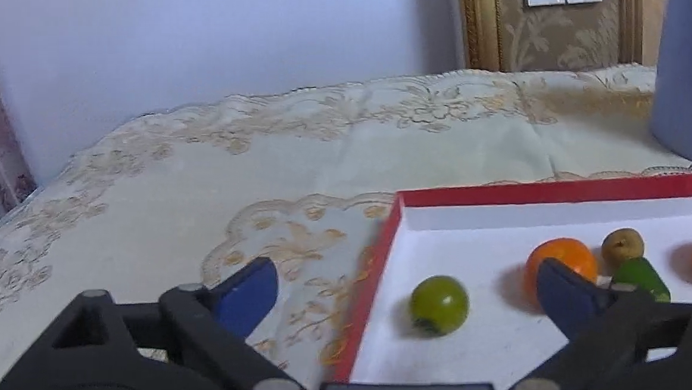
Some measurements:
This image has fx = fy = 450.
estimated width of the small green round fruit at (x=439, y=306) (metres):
0.03
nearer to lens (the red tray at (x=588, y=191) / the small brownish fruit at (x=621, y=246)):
small brownish fruit
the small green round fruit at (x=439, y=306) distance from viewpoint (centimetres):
23
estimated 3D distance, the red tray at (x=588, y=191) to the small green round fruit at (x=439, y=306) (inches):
6
